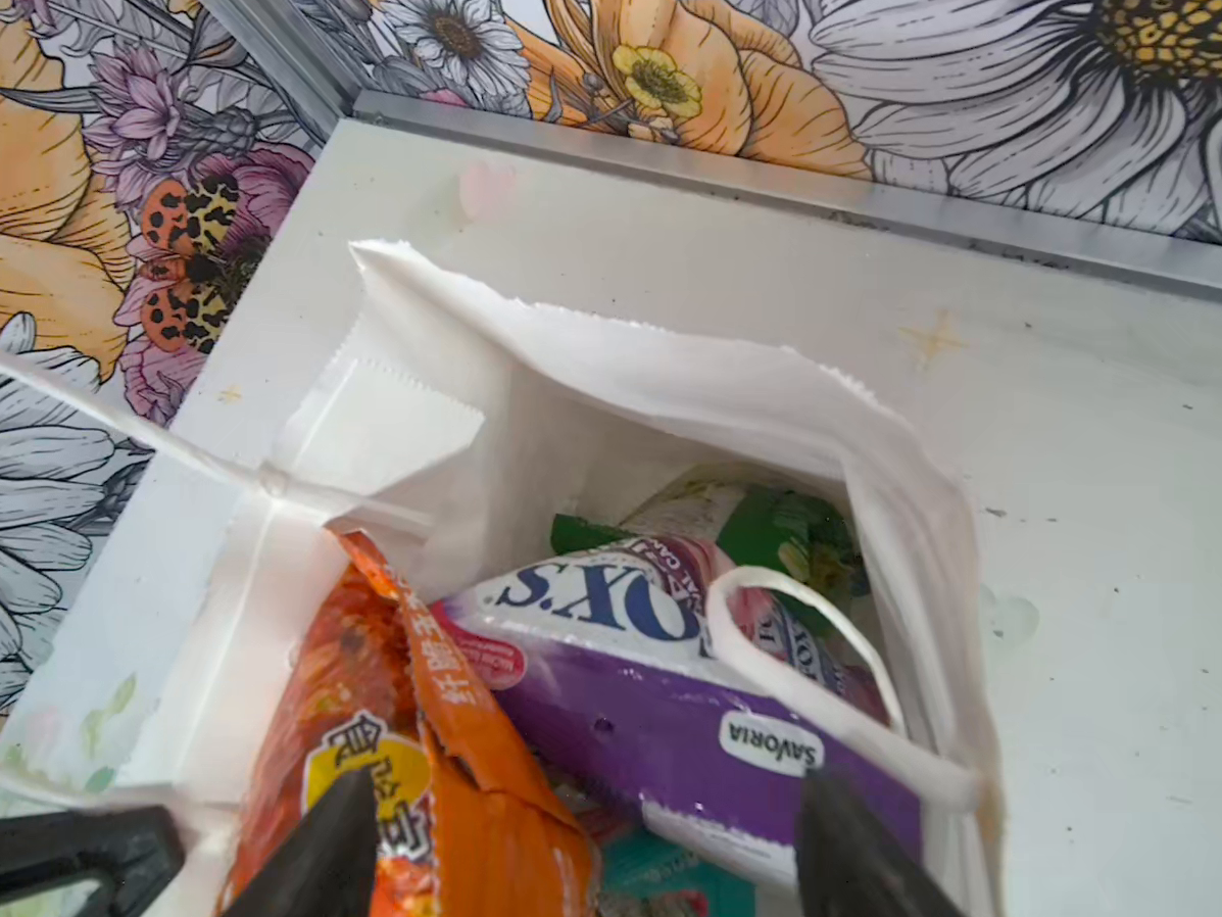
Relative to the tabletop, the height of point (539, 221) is 0.0 centimetres.
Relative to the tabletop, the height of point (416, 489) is 22.4 centimetres.
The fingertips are 27.8 centimetres off the tabletop.
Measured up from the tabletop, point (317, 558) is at 24.2 centimetres.
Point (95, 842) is 25.6 centimetres above the tabletop.
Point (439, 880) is 25.9 centimetres above the tabletop.
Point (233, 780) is 23.6 centimetres above the tabletop.
